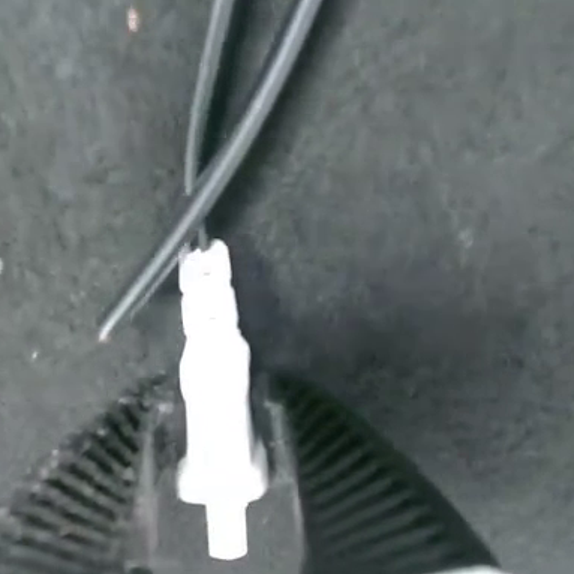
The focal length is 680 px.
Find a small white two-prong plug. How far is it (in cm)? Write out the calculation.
Pixel: (213, 411)
Endpoints: (222, 242), (222, 559)
Span in the image = 559 − 242 = 317 px
Physical span ≈ 5.7 cm
Depth = focal length × physical span ÷ span in the image = 680 × 5.7 ÷ 317 = 12.2 cm
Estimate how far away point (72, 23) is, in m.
0.096
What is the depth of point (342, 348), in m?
0.121
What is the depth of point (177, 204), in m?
0.108
